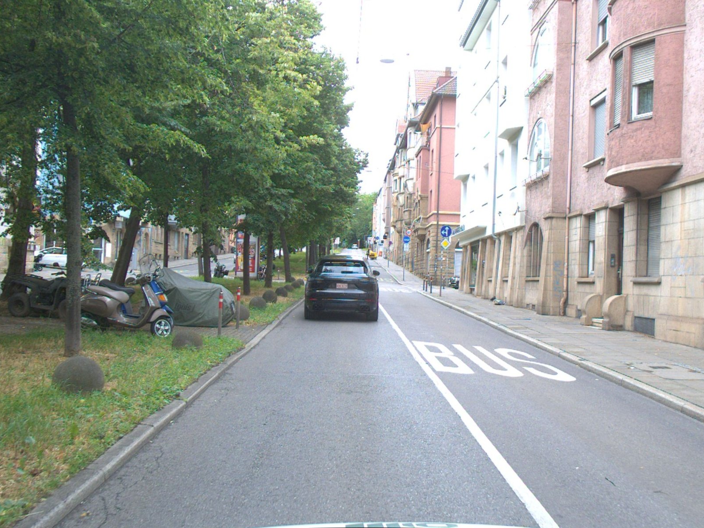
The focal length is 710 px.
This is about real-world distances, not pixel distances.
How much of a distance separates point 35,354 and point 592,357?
9050 mm

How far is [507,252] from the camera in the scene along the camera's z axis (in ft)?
98.9

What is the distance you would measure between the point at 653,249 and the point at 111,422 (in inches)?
591

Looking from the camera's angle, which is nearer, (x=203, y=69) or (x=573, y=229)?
(x=203, y=69)

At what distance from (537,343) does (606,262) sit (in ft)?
18.5

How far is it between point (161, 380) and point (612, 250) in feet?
50.5

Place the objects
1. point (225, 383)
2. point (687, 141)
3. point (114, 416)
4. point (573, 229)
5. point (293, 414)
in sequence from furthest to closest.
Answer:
point (573, 229) → point (687, 141) → point (225, 383) → point (293, 414) → point (114, 416)

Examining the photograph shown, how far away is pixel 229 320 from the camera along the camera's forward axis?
1583cm

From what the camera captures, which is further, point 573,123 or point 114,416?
point 573,123

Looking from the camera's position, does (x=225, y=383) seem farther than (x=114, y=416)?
Yes

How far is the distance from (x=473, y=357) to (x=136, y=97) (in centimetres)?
677

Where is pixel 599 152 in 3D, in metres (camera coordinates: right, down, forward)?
(7.54, -3.25, 21.50)

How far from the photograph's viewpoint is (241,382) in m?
9.09

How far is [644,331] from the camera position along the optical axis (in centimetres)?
1714

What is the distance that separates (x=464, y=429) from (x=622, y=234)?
14.9 meters

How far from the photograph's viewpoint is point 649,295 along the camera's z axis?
1701cm

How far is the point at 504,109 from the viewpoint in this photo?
28.2 m

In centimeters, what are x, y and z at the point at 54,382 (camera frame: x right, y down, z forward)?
(-285, 109, 688)

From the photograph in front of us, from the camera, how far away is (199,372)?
8.73 m

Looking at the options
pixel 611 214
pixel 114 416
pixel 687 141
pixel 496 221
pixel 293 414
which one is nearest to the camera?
pixel 114 416

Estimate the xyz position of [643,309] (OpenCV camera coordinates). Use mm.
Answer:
(7169, 1055, 17358)

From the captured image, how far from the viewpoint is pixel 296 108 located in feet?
65.0

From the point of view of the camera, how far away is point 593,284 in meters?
20.9
